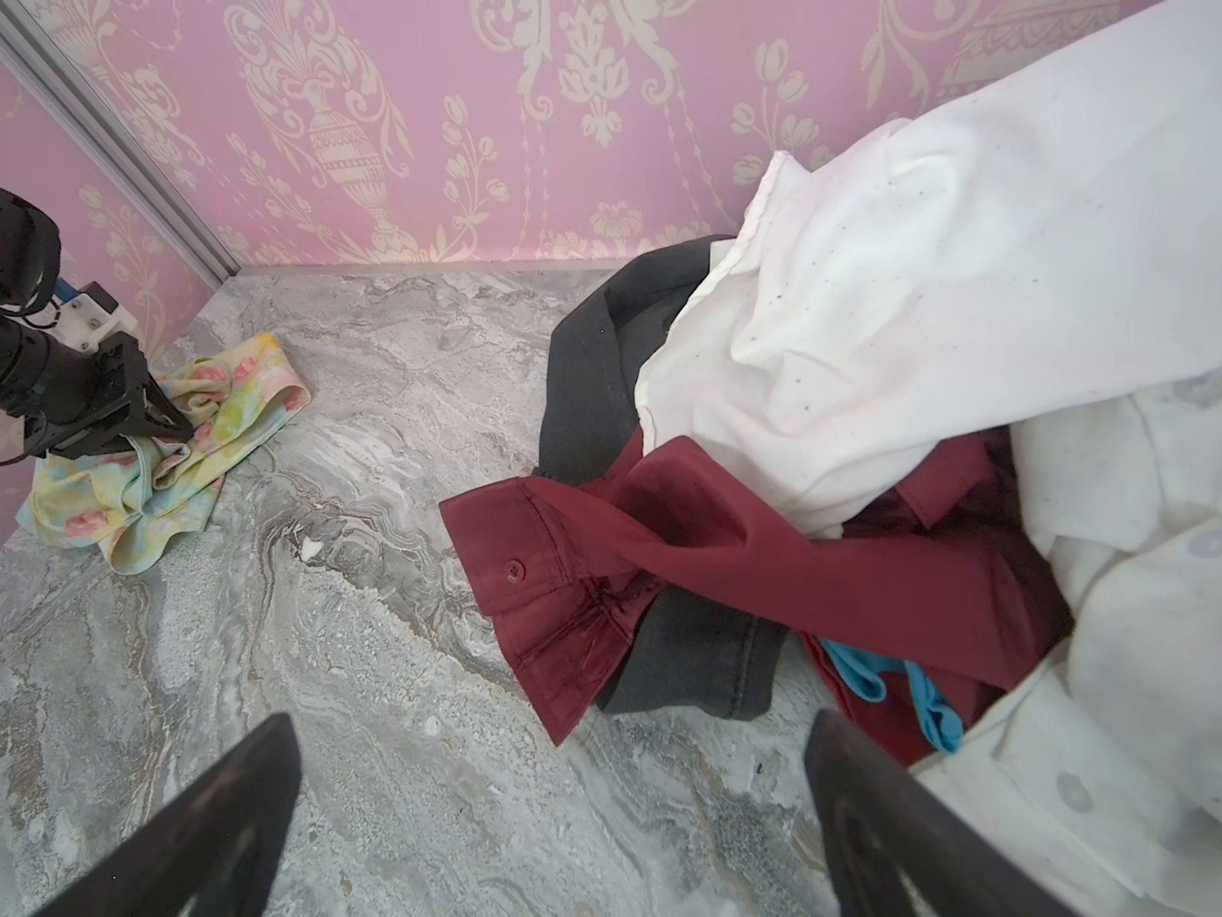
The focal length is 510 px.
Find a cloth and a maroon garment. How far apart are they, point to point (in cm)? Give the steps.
Cloth: at (118, 501), depth ~ 45.4 cm
Maroon garment: at (933, 587), depth ~ 18.7 cm
Difference across the image ~ 52.0 cm
Depth difference = 45.4 - 18.7 = 26.7 cm
Straight-line distance = sqrt(difference across the image**2 + depth difference**2) = sqrt(52.0**2 + 26.7**2) = 58.5 cm
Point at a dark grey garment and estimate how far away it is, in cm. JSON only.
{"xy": [704, 651], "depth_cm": 21.7}
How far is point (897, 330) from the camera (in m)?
0.216
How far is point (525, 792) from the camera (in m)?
0.280
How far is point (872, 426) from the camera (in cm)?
19.3
